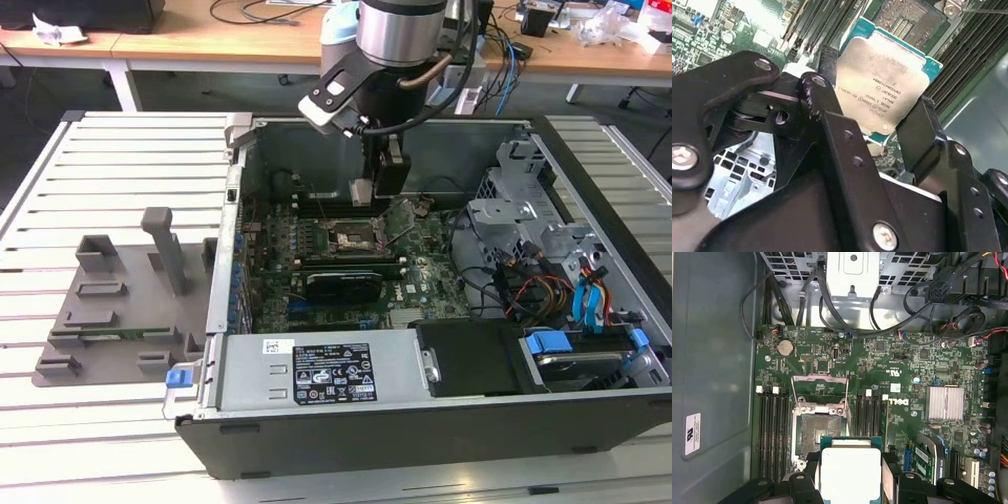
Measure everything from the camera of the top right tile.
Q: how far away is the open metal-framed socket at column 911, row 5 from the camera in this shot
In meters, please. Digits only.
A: 0.239
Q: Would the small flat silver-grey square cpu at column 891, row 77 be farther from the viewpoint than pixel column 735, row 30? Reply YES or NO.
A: NO
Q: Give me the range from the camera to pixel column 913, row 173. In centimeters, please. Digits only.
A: 13.0
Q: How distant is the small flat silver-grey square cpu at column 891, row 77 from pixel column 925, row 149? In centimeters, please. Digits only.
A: 3.6
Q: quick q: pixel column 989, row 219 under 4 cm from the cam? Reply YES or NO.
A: NO
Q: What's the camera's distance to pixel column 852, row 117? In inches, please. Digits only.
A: 5.9
